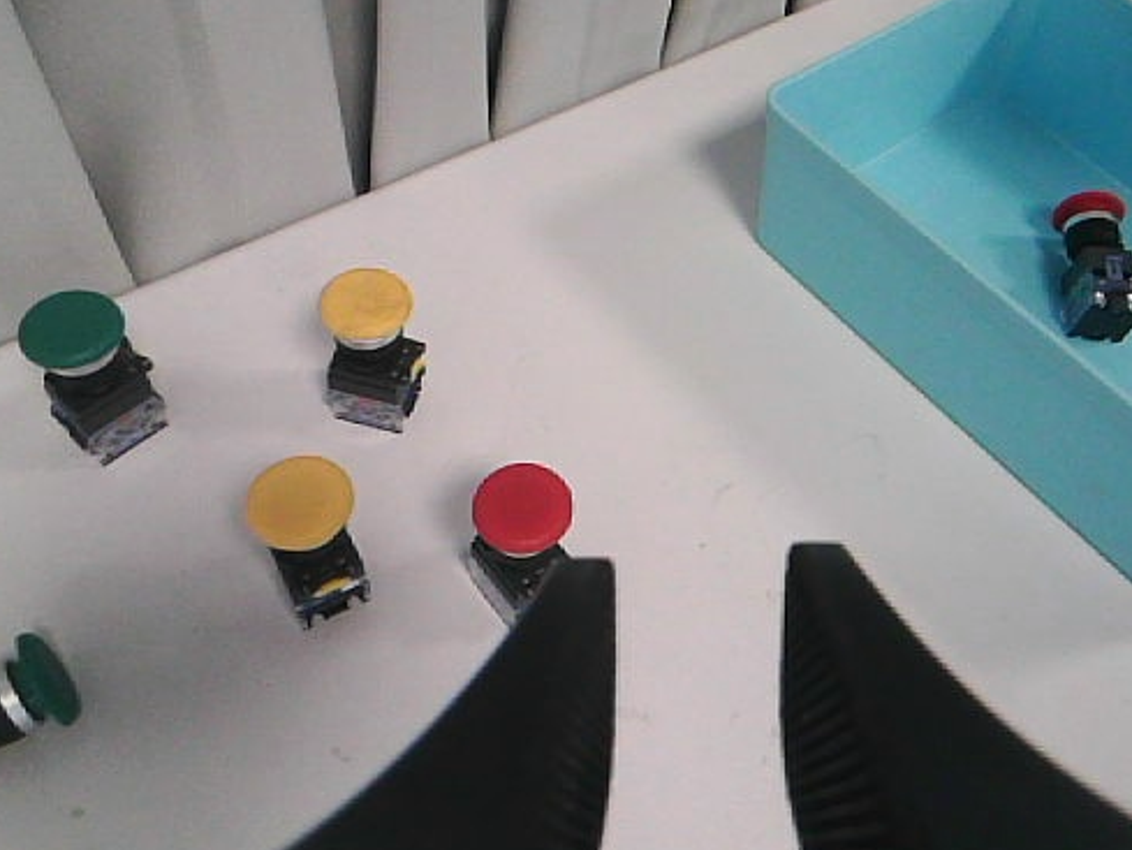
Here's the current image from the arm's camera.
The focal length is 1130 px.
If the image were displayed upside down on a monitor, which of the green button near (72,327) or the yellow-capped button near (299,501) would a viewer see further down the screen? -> the green button
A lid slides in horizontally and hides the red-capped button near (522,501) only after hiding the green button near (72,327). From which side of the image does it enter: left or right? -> left
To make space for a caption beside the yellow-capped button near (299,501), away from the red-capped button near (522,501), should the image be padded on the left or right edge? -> left
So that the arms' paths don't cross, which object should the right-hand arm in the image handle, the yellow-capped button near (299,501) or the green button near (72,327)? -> the yellow-capped button
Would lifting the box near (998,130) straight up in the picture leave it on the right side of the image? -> yes
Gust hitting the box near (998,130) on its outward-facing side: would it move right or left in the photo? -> left
